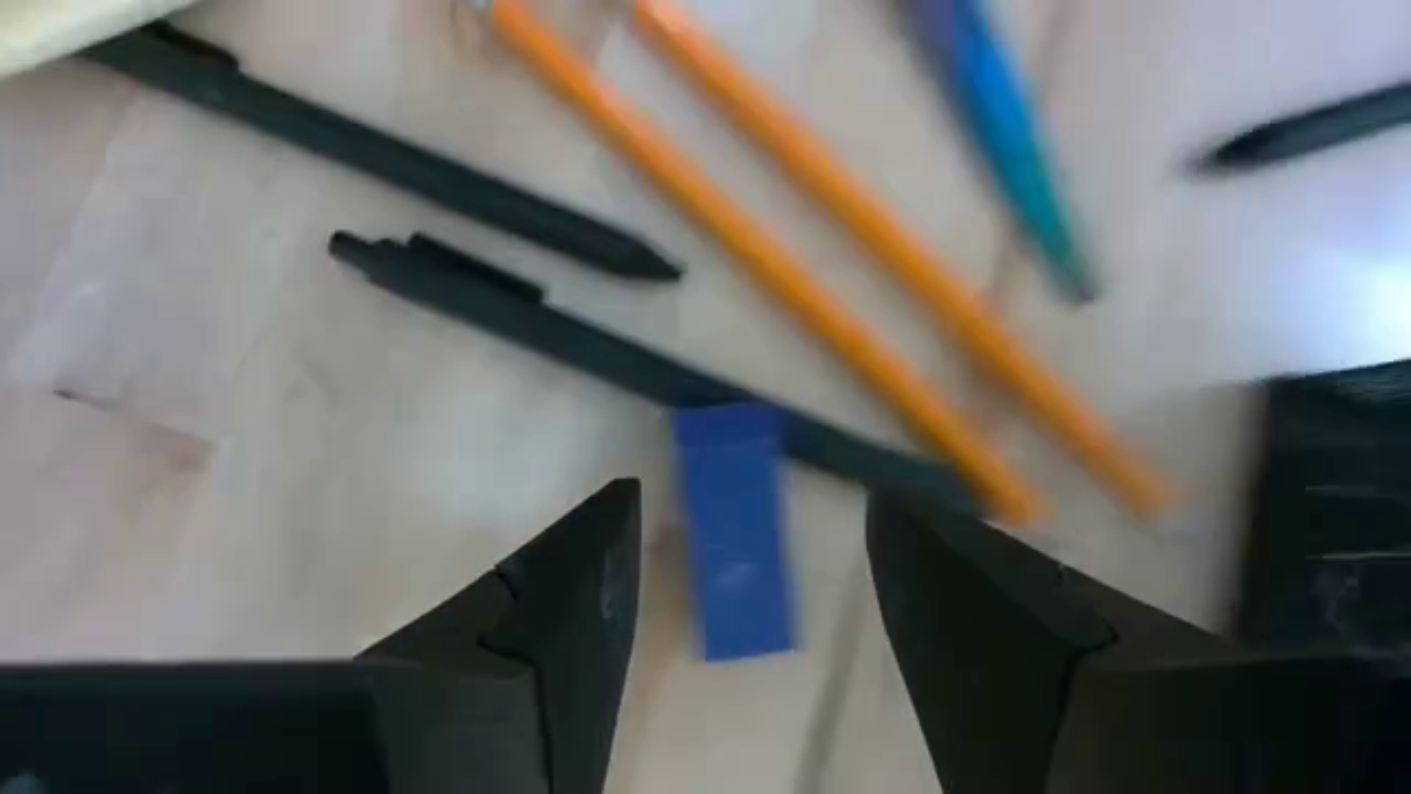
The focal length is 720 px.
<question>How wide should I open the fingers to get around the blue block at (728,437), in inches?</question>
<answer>Something like 0.7 in.</answer>
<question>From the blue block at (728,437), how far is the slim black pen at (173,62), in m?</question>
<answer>It's about 0.135 m.</answer>
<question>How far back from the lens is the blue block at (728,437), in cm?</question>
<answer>Close to 13.6 cm.</answer>
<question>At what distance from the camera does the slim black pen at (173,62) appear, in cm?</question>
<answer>That's 14.3 cm.</answer>
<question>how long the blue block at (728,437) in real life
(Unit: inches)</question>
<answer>Looks like 1.9 in.</answer>
